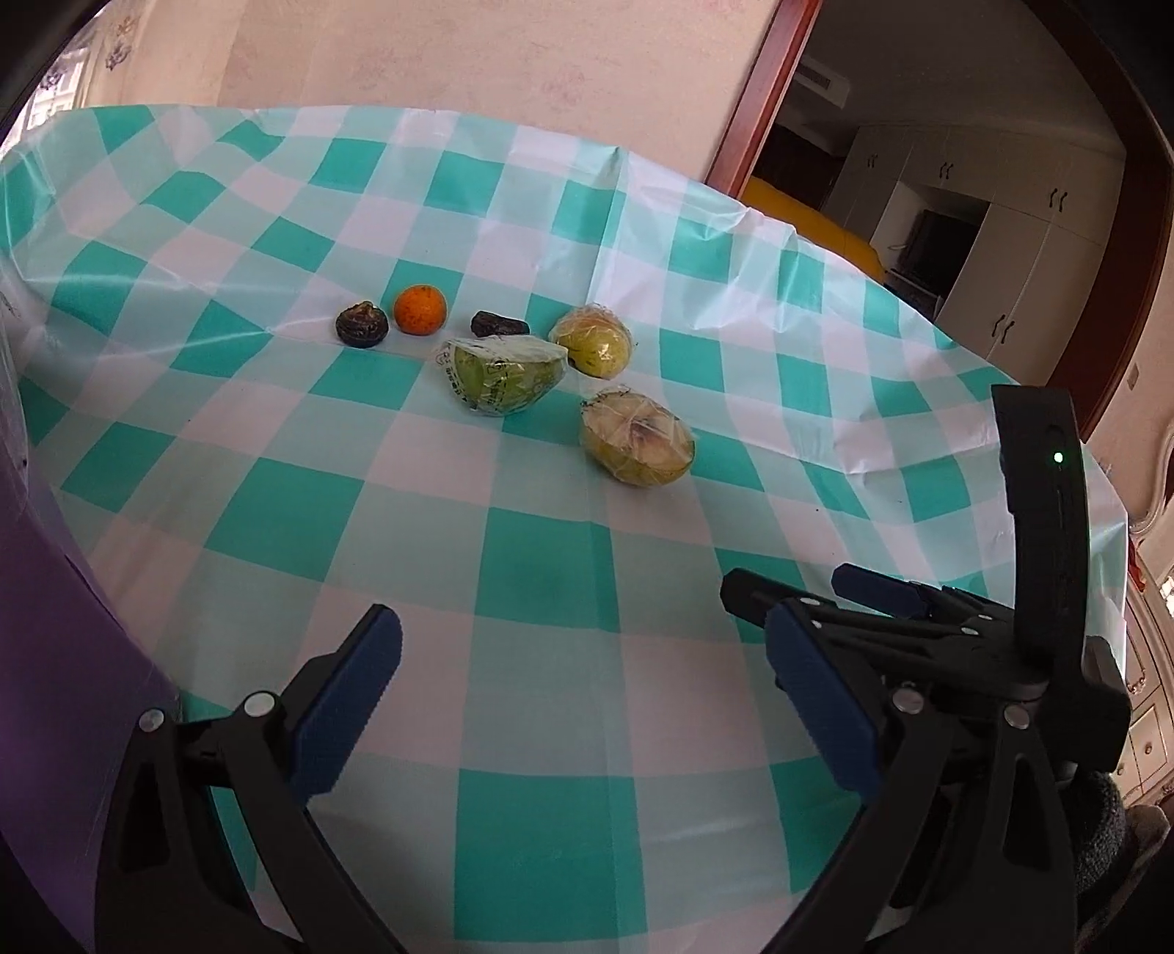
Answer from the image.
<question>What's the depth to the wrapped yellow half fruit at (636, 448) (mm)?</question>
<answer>222 millimeters</answer>
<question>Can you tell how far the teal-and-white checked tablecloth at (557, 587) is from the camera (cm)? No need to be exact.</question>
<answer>18 centimeters</answer>
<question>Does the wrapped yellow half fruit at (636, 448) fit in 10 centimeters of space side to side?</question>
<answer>Yes</answer>
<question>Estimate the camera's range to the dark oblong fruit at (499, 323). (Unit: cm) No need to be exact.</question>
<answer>29 centimeters</answer>
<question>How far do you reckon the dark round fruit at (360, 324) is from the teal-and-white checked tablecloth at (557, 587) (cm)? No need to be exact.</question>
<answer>21 centimeters</answer>
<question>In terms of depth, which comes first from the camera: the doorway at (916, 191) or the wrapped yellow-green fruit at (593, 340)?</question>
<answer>The wrapped yellow-green fruit</answer>
